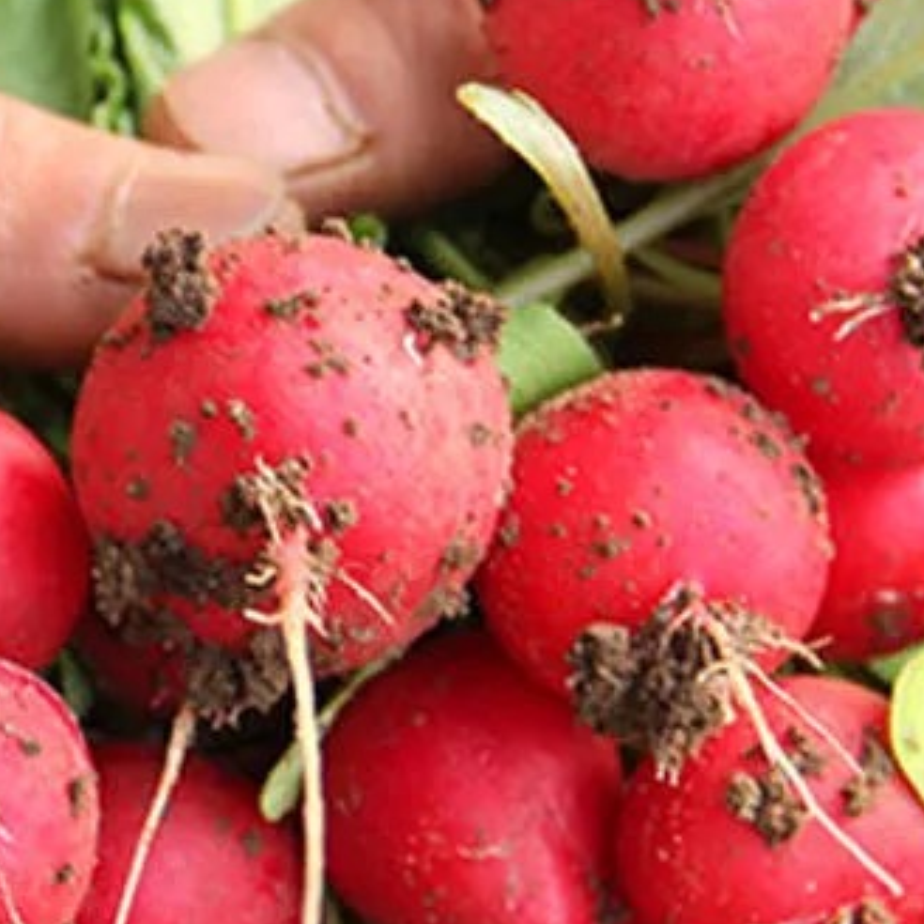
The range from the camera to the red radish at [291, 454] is 11.4 in.
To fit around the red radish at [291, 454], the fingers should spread 1.4 in.
